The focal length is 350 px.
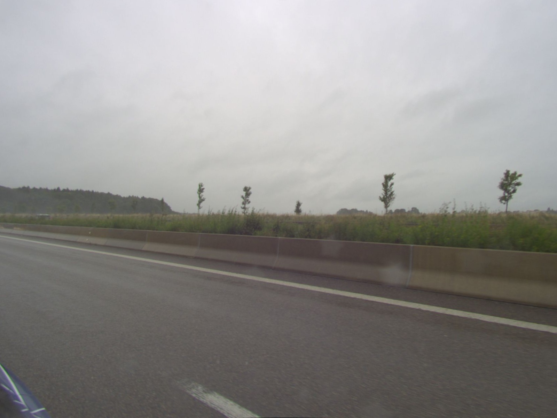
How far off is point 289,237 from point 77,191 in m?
6.47

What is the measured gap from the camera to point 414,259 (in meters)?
6.63

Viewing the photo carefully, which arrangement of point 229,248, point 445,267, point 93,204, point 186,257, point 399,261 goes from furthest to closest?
point 93,204 → point 186,257 → point 229,248 → point 399,261 → point 445,267

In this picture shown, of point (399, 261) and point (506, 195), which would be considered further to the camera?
point (506, 195)

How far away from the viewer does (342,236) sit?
8.34 meters

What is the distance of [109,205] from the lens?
239 ft

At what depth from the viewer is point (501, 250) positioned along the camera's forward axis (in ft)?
19.7

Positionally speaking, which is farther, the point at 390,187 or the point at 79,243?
the point at 390,187

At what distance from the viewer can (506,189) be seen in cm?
2601

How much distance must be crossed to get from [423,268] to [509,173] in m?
24.7

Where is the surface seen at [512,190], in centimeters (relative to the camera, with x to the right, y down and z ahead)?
(1810, -138, 2645)

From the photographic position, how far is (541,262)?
5.33 meters

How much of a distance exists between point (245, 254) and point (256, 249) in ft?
1.28

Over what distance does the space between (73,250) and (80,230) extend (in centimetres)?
329

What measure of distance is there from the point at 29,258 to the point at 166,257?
495 centimetres

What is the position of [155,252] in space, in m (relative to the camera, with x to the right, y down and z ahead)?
(-4.48, 1.55, 12.78)

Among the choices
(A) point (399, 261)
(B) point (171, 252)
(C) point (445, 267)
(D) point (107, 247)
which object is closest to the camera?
(C) point (445, 267)

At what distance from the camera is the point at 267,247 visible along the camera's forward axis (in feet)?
30.6

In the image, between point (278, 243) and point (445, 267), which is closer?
point (445, 267)

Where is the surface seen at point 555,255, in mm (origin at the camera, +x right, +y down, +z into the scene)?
(4258, 692, 5259)

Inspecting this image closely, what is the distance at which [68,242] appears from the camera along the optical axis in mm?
18869

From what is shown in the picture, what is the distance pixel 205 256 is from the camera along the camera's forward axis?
1073cm

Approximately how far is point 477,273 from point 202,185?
50.7m
